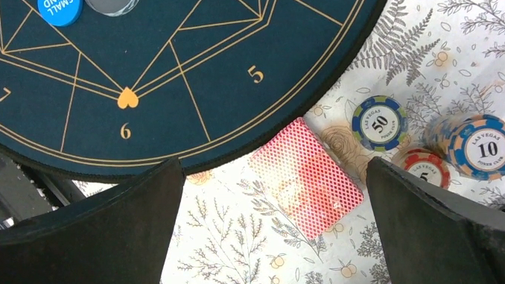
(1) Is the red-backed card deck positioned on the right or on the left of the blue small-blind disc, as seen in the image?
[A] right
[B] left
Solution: A
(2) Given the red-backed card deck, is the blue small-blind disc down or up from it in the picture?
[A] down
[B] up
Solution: B
